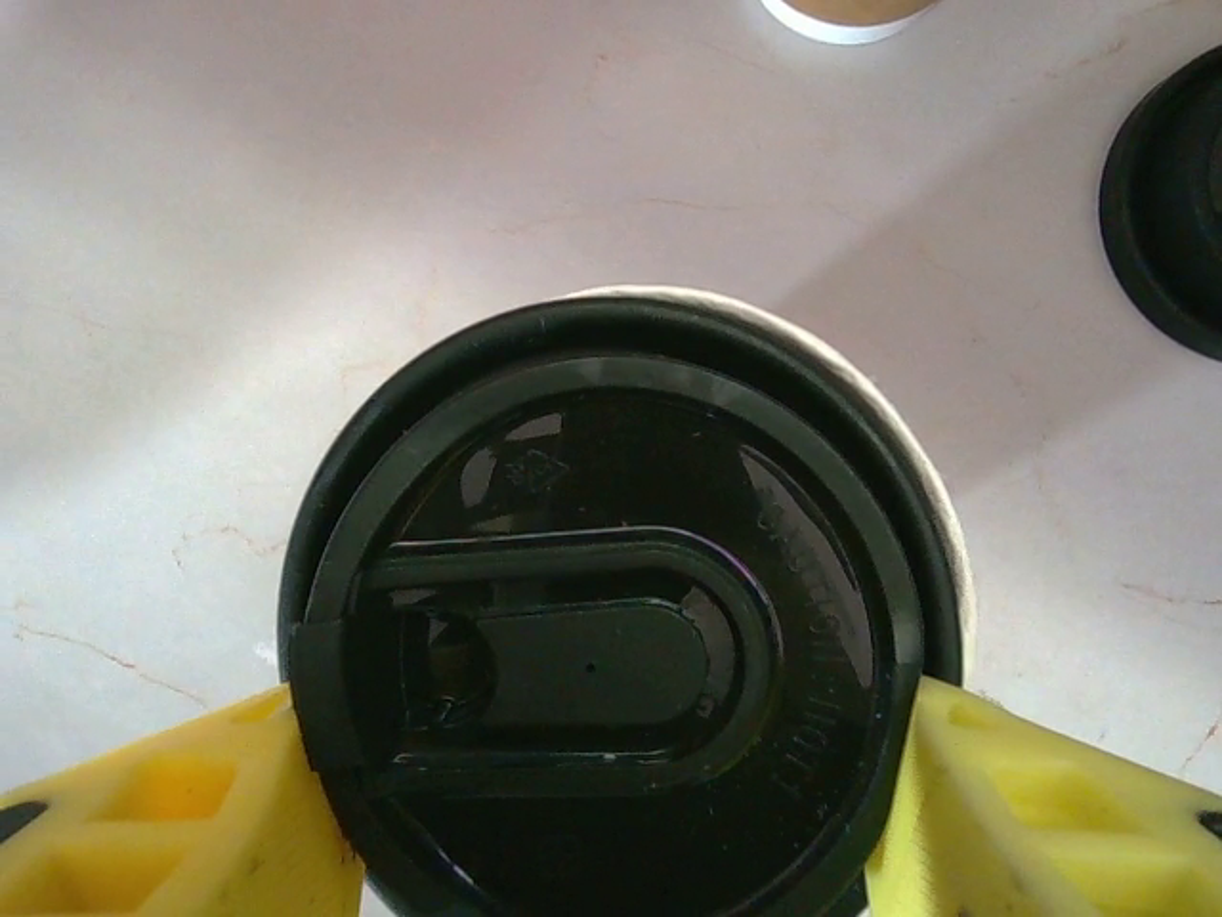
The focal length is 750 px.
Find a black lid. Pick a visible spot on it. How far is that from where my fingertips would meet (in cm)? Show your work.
Where the fingertips would meet: at (618, 727), depth ~ 9.4 cm
Black lid: at (617, 568), depth ~ 8.2 cm
Forward = object depth - fingertip depth = 8.2 - 9.4 = -1.2 cm
Right of the fingertips ~ 0.0 cm
Down from the fingertips ~ -2.2 cm
Total distance = sqrt(forward**2 + right**2 + down**2) = sqrt((-1.2)**2 + 0.0**2 + (-2.2)**2) = 2.5 cm
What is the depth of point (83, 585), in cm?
21.8
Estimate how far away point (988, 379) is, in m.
0.205
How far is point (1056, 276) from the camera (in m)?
0.204
